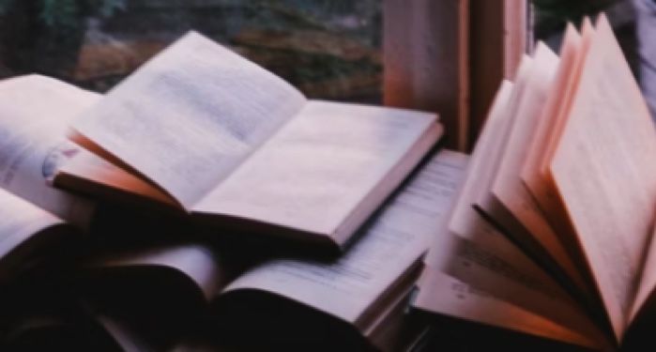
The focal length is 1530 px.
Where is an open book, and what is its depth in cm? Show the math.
Position in the image: (246, 145)
Edge pixels: (71, 126), (412, 168)
Size in the image = √((412 − 71)² + (168 − 126)²) = 344 px
Actual size ≈ 24.0 cm
Depth = focal length × actual size ÷ size in the image = 1530 × 24.0 ÷ 344 = 106.7 cm
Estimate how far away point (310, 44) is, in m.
1.260
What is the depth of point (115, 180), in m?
1.045
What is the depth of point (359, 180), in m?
1.027
